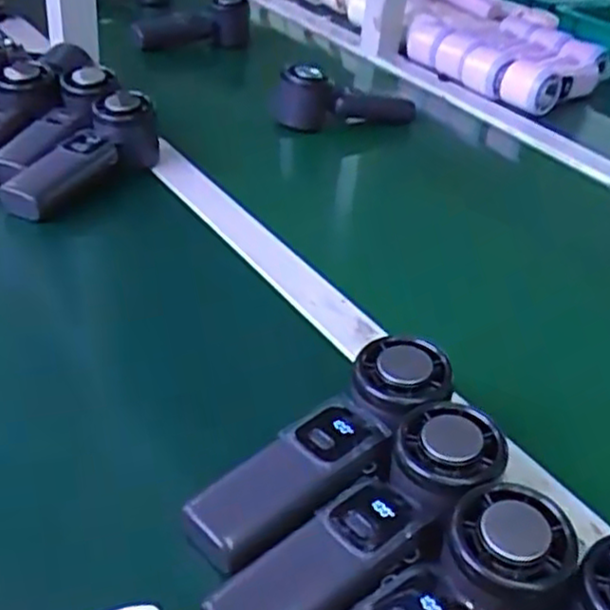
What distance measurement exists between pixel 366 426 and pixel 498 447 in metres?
0.069

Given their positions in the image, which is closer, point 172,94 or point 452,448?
point 452,448

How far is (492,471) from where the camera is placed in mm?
349

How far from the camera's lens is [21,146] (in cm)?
65.7

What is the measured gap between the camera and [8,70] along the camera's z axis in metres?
0.708

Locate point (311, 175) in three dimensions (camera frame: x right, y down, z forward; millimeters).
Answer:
(8, -163, 941)

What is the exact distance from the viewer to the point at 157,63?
40.63 inches

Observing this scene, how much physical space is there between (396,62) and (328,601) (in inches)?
36.09

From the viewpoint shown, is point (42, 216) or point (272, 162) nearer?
point (42, 216)

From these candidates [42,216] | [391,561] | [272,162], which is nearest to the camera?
[391,561]

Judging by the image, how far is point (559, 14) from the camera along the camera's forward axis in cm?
121.9

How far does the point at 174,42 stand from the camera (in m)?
1.051

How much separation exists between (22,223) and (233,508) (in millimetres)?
349

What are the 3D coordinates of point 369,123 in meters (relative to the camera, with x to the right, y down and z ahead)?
(0.077, -0.215, 0.893)

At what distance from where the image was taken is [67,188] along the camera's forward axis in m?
0.611

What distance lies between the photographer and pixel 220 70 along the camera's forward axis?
1081 mm

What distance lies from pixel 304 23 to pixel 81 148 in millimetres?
749

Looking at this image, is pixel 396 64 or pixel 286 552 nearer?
pixel 286 552

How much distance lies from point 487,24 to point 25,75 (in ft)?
2.285

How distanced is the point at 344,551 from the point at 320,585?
0.019 meters

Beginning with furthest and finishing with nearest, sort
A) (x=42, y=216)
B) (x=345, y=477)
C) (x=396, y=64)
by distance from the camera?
1. (x=396, y=64)
2. (x=42, y=216)
3. (x=345, y=477)

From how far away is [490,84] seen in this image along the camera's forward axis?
945 millimetres

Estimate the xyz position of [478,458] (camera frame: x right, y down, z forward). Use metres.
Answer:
(0.084, 0.074, 0.351)
